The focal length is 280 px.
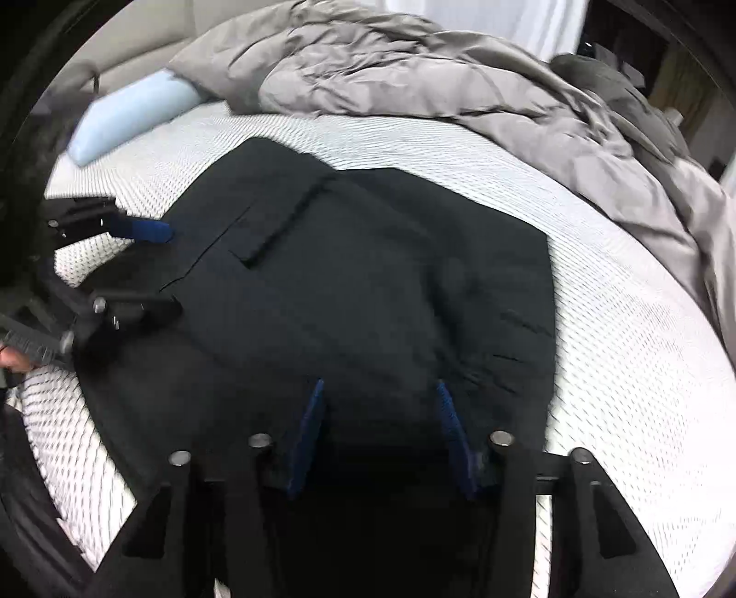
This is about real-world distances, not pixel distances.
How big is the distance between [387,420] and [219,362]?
12.2 cm

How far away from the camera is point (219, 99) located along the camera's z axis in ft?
1.660

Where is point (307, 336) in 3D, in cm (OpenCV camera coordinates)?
(-4.5, 1.6, 18.3)

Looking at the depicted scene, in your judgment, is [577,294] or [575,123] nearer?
[577,294]

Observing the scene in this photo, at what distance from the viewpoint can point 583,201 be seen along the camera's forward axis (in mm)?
309

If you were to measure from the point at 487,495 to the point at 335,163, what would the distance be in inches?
14.40

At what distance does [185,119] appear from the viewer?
1.544 feet

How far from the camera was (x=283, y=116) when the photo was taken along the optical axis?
0.407 metres

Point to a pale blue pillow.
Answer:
(134, 115)

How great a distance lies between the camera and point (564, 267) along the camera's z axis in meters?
0.244

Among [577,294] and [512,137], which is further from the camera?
[512,137]

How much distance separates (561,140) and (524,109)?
0.092 m

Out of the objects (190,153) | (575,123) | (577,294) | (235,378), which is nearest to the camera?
(235,378)

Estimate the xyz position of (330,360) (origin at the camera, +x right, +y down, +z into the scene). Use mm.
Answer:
(-29, 30, 175)

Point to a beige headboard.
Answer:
[137,41]

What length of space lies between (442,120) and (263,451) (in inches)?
20.52

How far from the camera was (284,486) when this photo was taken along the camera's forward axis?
0.063 metres

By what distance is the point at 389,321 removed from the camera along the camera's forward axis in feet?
0.607

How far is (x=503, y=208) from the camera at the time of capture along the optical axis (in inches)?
11.08
